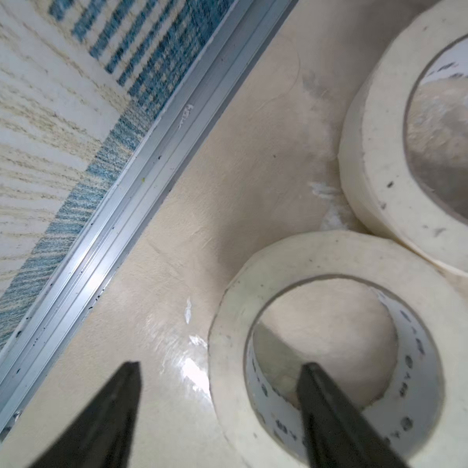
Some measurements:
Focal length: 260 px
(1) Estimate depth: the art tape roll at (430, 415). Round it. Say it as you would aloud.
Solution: four inches
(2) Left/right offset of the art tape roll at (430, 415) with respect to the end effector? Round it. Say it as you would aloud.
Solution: right by three inches
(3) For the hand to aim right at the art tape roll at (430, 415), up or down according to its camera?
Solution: down
